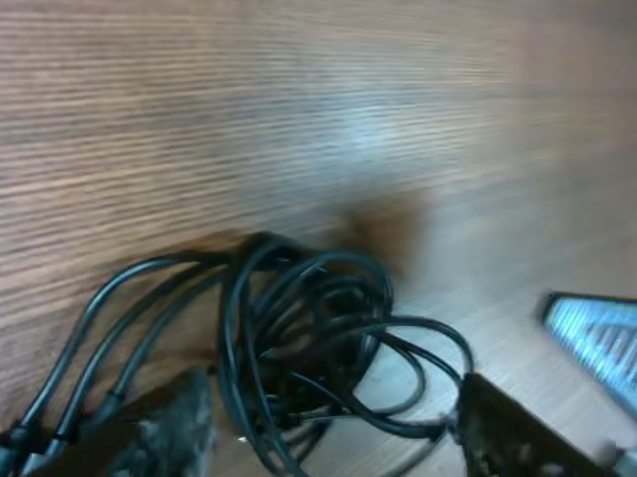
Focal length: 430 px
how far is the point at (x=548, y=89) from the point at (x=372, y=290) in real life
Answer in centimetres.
20.2

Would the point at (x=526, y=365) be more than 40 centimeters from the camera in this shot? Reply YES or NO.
NO

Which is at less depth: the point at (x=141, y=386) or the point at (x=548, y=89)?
point at (x=141, y=386)

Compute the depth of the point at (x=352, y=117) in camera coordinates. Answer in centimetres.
19.4

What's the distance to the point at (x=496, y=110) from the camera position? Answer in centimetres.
25.3

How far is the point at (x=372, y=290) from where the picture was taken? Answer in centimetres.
19.4

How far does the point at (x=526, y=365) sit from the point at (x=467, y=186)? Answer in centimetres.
16.2

